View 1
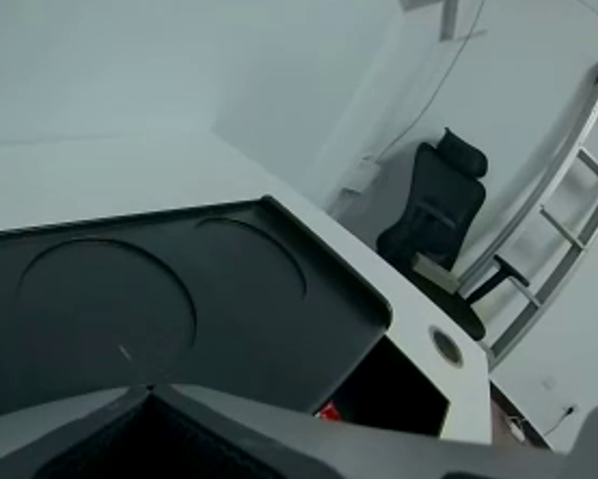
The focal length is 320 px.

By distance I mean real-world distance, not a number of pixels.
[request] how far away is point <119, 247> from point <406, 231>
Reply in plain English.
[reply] Point <406, 231> and point <119, 247> are 161.6 cm apart.
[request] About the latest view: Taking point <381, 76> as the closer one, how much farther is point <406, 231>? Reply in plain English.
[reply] Along the viewing axis, point <406, 231> lies beyond point <381, 76> by 23.6 cm.
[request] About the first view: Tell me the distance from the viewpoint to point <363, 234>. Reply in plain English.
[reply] Looking through the camera, point <363, 234> is about 220.2 cm away.
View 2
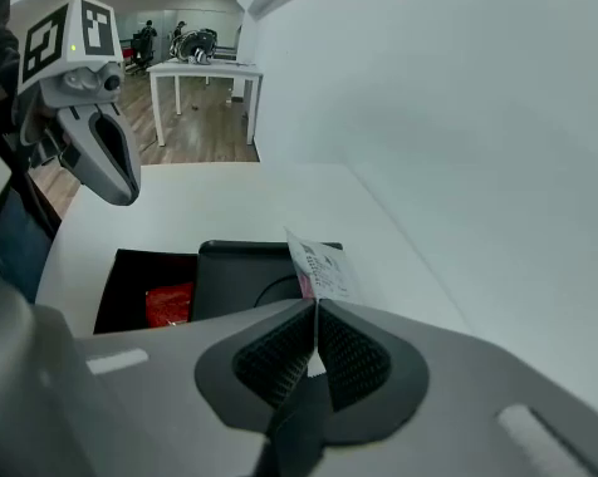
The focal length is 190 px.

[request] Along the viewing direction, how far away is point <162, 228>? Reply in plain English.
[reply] Seen from the camera, point <162, 228> lies at a depth of 25.1 cm.
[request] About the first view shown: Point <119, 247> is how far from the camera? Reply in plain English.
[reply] Point <119, 247> lies at roughly 14.8 cm from the camera.
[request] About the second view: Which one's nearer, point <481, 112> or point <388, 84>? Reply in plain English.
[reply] For point <481, 112> versus point <388, 84>, closer to the camera is point <481, 112>.
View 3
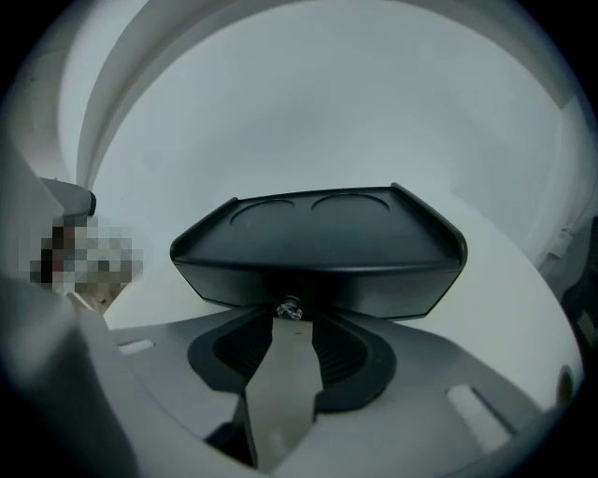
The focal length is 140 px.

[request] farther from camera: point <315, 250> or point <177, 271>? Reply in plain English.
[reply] Between point <315, 250> and point <177, 271>, the greater distance from the camera belongs to point <177, 271>.
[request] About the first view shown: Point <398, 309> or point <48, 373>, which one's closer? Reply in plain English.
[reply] Of point <48, 373> and point <398, 309>, the lower depth value goes to point <48, 373>.
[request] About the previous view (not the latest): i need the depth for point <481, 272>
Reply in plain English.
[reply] Seen from the camera, point <481, 272> lies at a depth of 21.2 cm.
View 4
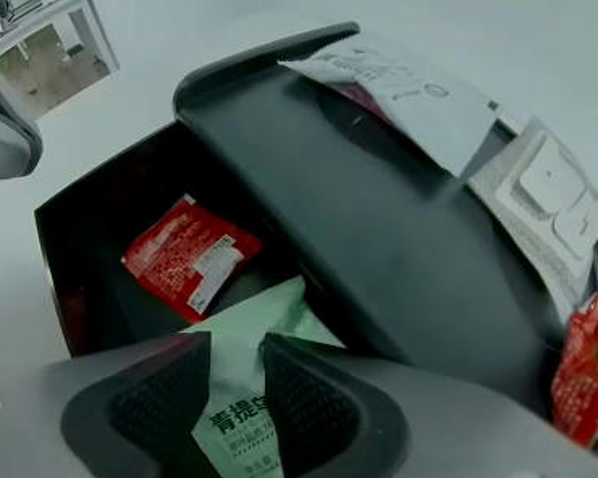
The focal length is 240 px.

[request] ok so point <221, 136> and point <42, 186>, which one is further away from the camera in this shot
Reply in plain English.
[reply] Of point <221, 136> and point <42, 186>, the one with the larger depth is point <42, 186>.
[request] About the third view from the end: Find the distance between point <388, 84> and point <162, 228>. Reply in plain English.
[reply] Between point <388, 84> and point <162, 228>, the distance is 50.2 cm.
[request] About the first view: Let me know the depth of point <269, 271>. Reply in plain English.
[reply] Point <269, 271> sits 20.6 cm from the camera.
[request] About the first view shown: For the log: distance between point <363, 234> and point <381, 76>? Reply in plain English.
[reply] distance from point <363, 234> to point <381, 76> is roughly 102.0 cm
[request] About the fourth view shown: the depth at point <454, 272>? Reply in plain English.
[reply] Along the camera's viewing axis, point <454, 272> is 7.9 cm out.
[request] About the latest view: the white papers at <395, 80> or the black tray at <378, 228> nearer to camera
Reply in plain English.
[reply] In the comparison between the white papers at <395, 80> and the black tray at <378, 228>, the closer to the camera is the black tray.
